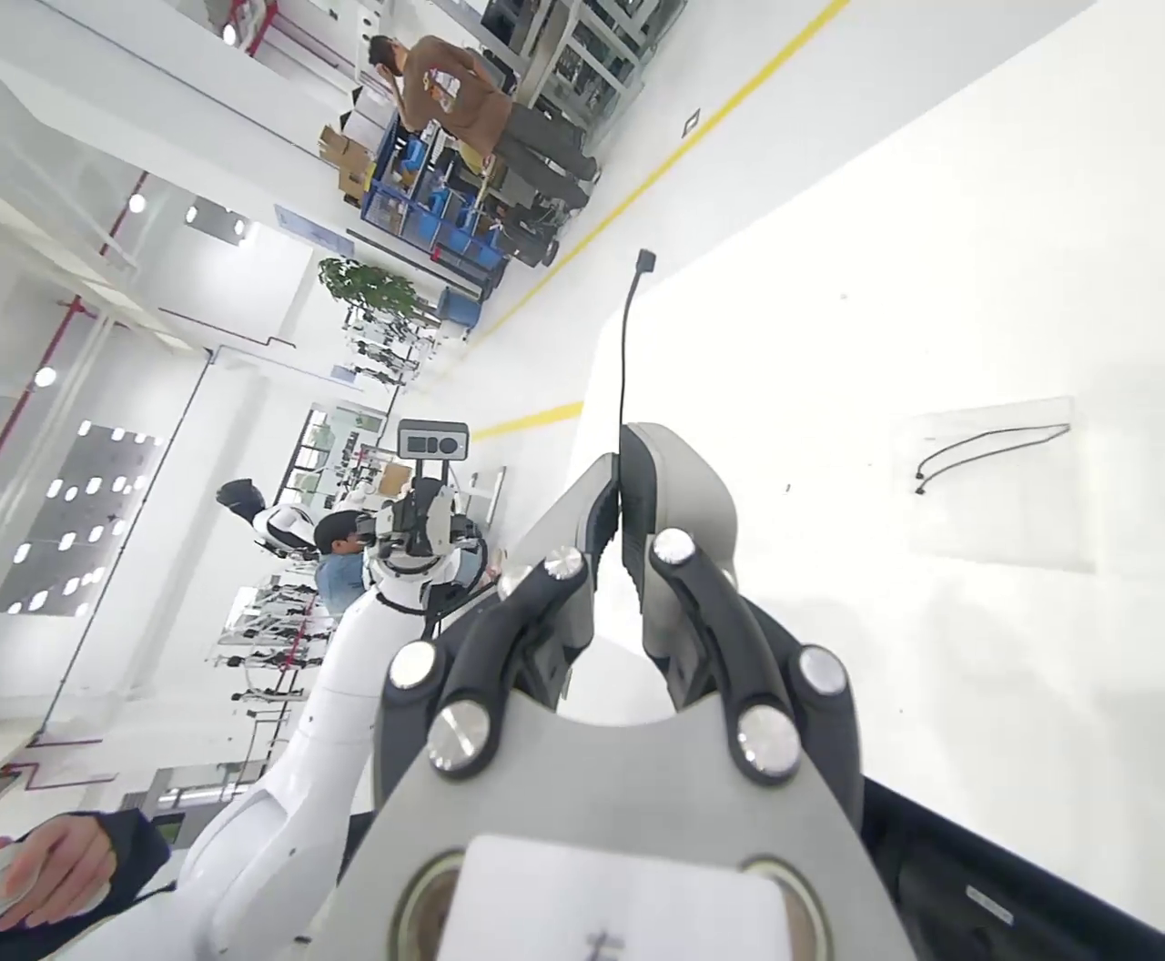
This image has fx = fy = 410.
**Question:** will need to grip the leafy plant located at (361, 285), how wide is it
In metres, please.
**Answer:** The leafy plant located at (361, 285): about 0.59 m.

